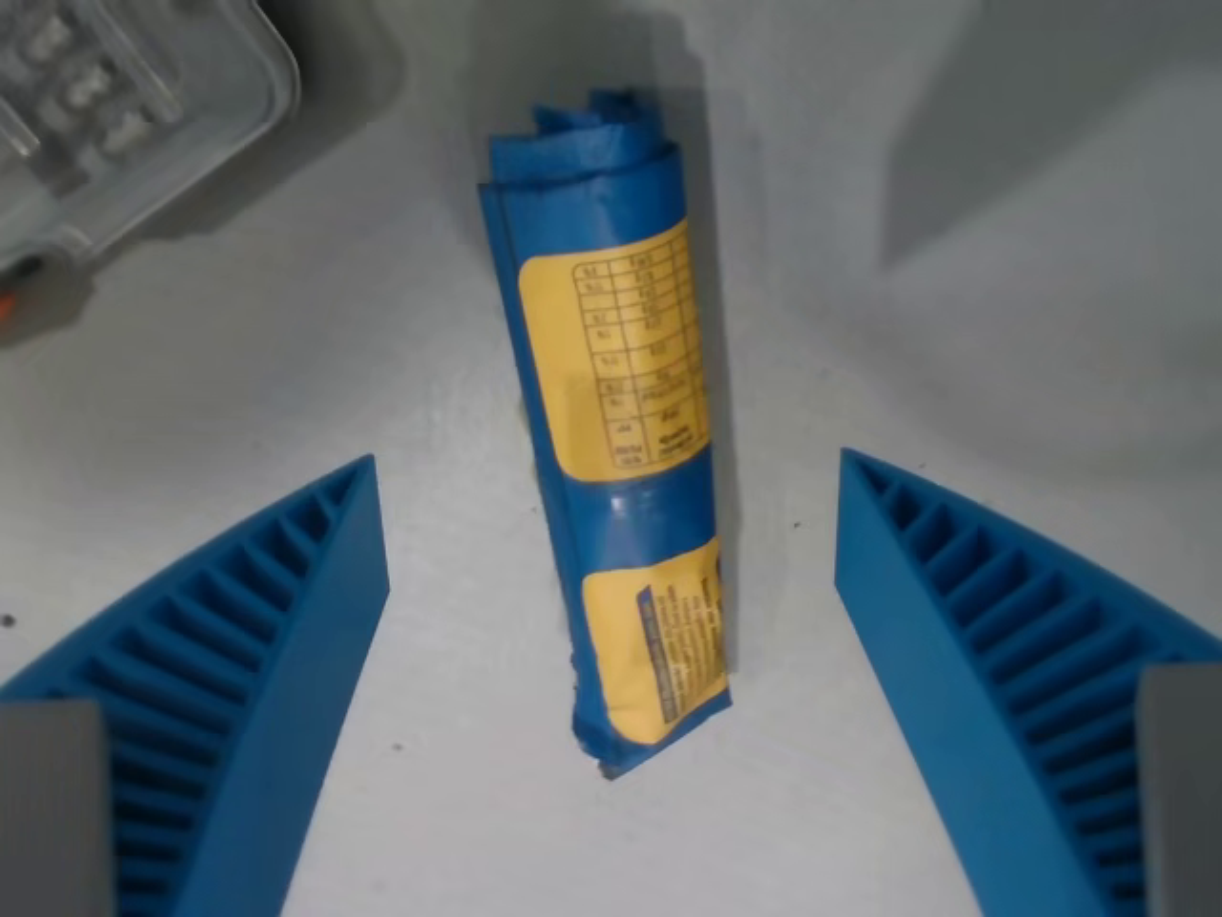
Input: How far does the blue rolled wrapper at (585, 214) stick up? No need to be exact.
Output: 3 centimetres
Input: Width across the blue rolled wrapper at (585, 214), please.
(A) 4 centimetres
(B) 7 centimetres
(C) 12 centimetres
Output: (A)
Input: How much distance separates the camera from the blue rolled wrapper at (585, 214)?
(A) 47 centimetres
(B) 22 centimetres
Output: (B)
